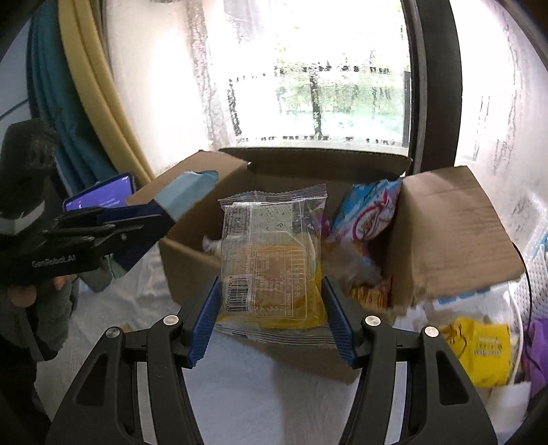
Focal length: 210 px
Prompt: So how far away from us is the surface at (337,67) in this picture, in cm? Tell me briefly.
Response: Roughly 116.4 centimetres.

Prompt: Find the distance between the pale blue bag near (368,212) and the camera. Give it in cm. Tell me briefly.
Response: Estimated at 25.4 centimetres.

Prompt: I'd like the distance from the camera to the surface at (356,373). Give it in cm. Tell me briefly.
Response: Around 15.9 centimetres.

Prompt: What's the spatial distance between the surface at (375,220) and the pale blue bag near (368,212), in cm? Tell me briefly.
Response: About 2.2 centimetres apart.

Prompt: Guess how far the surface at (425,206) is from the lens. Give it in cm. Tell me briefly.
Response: Close to 19.8 centimetres.

